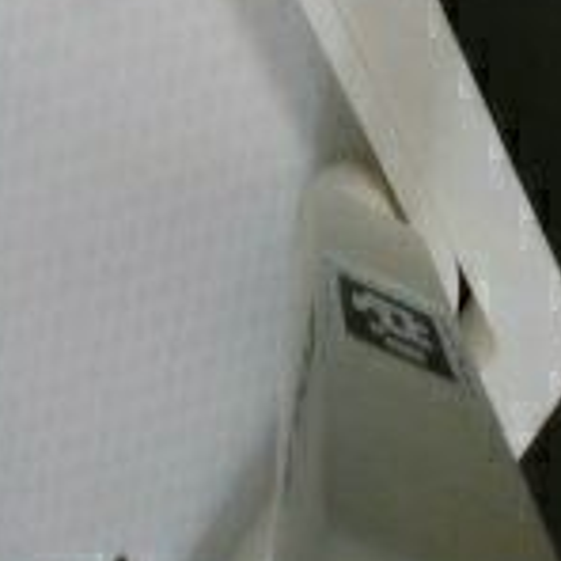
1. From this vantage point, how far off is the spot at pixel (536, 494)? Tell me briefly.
The distance from the camera to the spot at pixel (536, 494) is 20.2 centimeters.
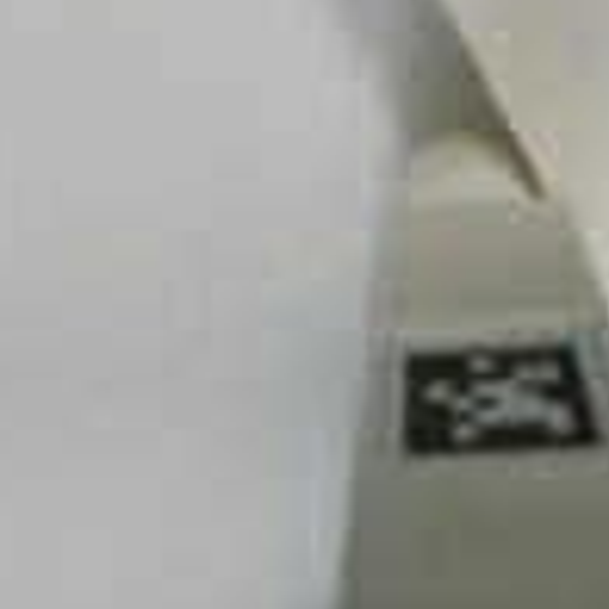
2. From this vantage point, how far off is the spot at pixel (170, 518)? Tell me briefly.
The distance from the camera to the spot at pixel (170, 518) is 19.9 centimeters.
